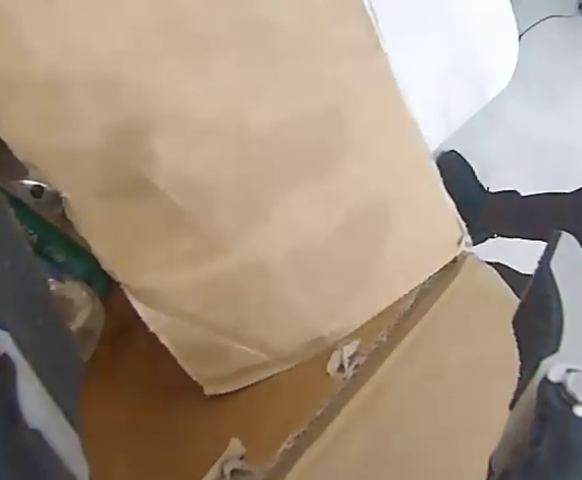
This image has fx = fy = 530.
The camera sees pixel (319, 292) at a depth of 20.0cm.
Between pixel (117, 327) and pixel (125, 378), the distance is 3.8cm.
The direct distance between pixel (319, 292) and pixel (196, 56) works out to 9.6cm.
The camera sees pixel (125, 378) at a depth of 24.7cm.
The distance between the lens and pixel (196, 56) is 16.5cm.
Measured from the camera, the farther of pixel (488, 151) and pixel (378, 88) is pixel (488, 151).
